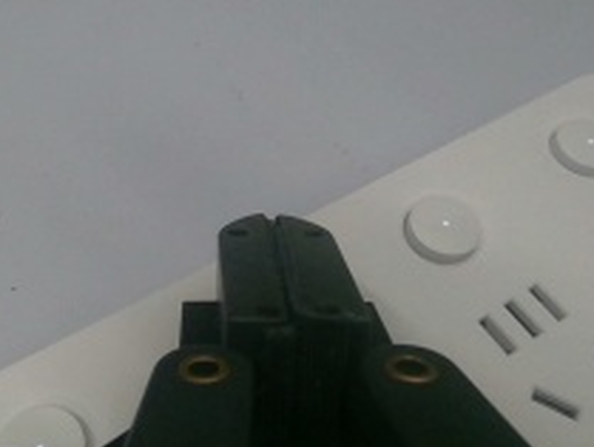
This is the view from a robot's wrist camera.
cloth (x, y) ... not in view
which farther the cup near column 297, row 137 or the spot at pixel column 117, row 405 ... no cup visible
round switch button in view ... yep
